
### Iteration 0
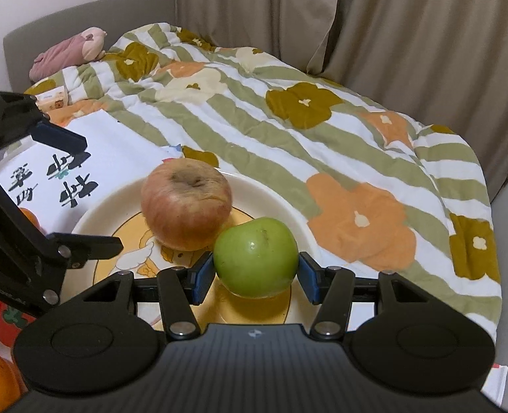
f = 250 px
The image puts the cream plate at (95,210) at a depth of 7 inches.

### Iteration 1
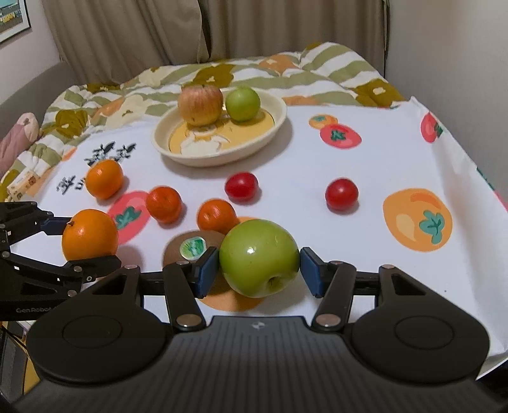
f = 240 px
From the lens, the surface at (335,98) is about 28 inches away.

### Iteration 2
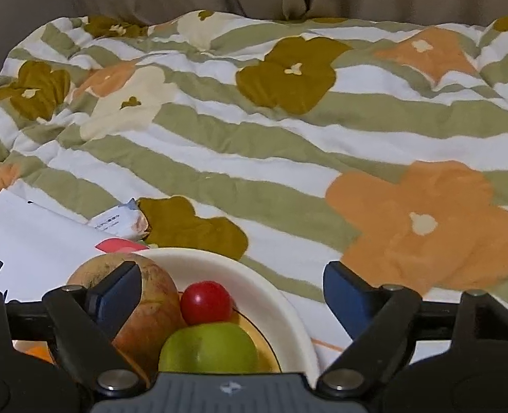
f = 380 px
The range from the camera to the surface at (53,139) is 35 inches.
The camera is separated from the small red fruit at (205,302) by 9 inches.
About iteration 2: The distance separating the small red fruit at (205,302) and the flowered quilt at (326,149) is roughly 18 inches.
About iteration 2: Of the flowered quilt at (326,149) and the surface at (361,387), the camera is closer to the surface at (361,387).

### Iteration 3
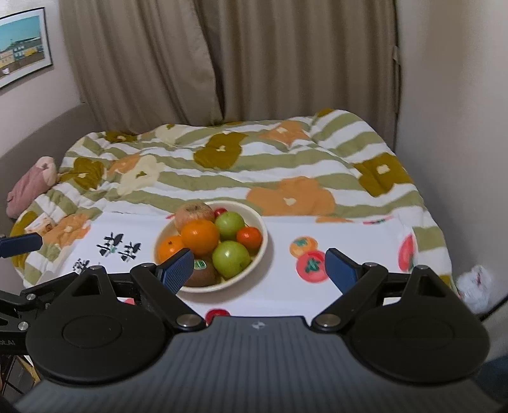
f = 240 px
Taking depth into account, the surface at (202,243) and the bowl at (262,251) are 3 inches apart.
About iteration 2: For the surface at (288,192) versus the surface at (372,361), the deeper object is the surface at (288,192).
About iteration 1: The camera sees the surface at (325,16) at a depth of 39 inches.
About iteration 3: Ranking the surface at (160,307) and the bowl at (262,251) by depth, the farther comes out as the bowl at (262,251).
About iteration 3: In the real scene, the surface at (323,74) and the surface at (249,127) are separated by 20 inches, point to point.
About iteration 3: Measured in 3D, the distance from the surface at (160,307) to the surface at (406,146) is 54 inches.
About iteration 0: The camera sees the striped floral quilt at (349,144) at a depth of 24 inches.
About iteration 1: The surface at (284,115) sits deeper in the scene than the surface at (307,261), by 7 inches.
